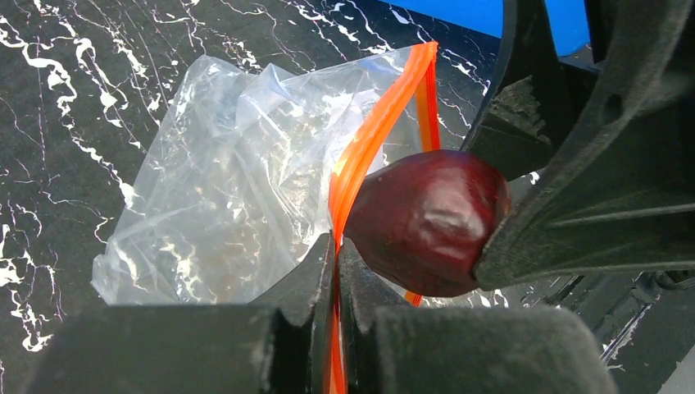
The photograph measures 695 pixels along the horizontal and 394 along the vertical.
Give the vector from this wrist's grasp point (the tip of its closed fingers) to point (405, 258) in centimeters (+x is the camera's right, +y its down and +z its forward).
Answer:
(3.0, 0.6, 0.5)

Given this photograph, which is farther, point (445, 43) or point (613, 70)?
point (445, 43)

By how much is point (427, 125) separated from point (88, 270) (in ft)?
1.074

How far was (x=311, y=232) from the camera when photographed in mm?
330

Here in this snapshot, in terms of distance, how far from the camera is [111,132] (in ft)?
1.184

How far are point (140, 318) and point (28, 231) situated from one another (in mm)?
403

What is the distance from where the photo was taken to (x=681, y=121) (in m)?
0.106

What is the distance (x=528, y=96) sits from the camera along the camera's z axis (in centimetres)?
18.3

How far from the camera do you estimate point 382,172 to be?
0.573 ft

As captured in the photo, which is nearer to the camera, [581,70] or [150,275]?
[581,70]

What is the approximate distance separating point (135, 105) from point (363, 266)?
0.365m

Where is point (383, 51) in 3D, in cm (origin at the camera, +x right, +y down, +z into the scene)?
(5.1, -17.6, 41.7)

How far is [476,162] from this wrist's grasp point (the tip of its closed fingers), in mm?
73

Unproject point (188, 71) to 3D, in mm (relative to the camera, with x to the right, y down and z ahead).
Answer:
(-168, -142, 386)

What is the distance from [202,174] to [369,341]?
0.343 metres

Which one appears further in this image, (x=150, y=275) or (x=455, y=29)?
(x=455, y=29)

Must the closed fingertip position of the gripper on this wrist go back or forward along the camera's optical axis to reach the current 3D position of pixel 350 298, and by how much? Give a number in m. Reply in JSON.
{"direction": "back", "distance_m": 0.064}

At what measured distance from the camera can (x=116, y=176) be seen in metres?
0.349

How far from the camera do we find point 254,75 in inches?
15.42

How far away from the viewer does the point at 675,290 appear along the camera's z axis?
1.207 ft

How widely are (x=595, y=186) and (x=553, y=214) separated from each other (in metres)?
0.016

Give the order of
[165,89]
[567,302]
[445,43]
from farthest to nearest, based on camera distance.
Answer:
[445,43]
[165,89]
[567,302]

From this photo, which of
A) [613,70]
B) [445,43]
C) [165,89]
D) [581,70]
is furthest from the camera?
[445,43]

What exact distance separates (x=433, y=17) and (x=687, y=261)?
0.405 m

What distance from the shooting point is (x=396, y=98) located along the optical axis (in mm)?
161

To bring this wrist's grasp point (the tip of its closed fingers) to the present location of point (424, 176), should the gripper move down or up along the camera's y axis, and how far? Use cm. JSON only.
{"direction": "up", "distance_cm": 2.9}

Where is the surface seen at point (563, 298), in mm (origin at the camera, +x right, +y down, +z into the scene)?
(226, 100, 357)
